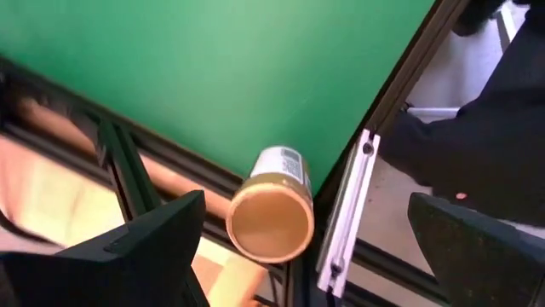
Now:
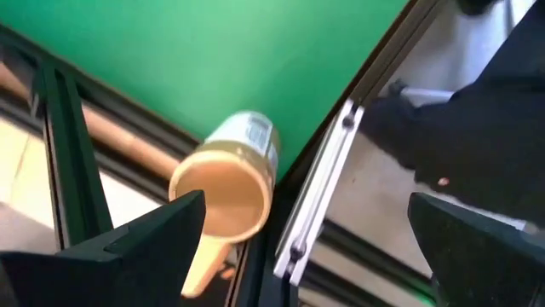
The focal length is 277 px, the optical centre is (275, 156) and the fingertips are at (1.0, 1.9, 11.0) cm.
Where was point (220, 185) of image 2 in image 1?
[269, 213]
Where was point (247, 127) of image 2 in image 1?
[283, 159]
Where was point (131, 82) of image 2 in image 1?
[176, 128]
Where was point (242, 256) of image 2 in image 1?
[288, 274]
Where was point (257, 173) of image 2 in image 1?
[301, 199]
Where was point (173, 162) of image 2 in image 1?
[223, 200]
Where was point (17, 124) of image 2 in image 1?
[90, 178]
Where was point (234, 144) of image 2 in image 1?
[277, 175]
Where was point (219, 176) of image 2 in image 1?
[269, 205]
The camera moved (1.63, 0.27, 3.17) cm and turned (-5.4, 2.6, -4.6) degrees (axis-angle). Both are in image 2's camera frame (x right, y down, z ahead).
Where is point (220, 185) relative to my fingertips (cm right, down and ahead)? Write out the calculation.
In image 1: (269, 213)
Lens distortion: small
With the camera's turn undone = (269, 213) rotated by (5.4, -2.6, 4.6) degrees = (253, 185)
Disparity in x = 253 - 220 = 33 px
Pixels from centre = 253 - 275 = -22 px
Depth = (focal length * move right - pixels from centre * move ahead) / disparity = (277 * 1.63 - (-22) * 3.17) / 33 = (451.51 - (-69.74)) / 33 = 521.25 / 33 = 15.8 cm
Right of the camera = (x - centre x) * depth / focal length = (220 - 275) * 15.8 / 277 = -3.1 cm
Down from the camera = (y - centre y) * depth / focal length = (185 - 156) * 15.8 / 277 = 1.7 cm
Offset = (right, down, depth) - fingertips = (-3.1, 1.7, 15.8) - (1.0, 1.9, 11.0) = (-4.1, -0.2, 4.8) cm
Would closing now pinch that exact spot? no
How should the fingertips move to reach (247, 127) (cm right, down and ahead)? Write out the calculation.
In image 1: (283, 159)
Lens distortion: small
With the camera's turn undone = (283, 159) rotated by (5.4, -2.6, 4.6) degrees = (271, 133)
Disparity in x = 271 - 247 = 24 px
Pixels from centre = 271 - 275 = -4 px
Depth = (focal length * move right - pixels from centre * move ahead) / disparity = (277 * 1.63 - (-4) * 3.17) / 24 = (451.51 - (-12.68)) / 24 = 464.19 / 24 = 19.3 cm
Right of the camera = (x - centre x) * depth / focal length = (247 - 275) * 19.3 / 277 = -2.0 cm
Down from the camera = (y - centre y) * depth / focal length = (127 - 156) * 19.3 / 277 = -2.0 cm
Offset = (right, down, depth) - fingertips = (-2.0, -2.0, 19.3) - (1.0, 1.9, 11.0) = (-3.0, -3.9, 8.3) cm
Would closing now pinch that exact spot? no
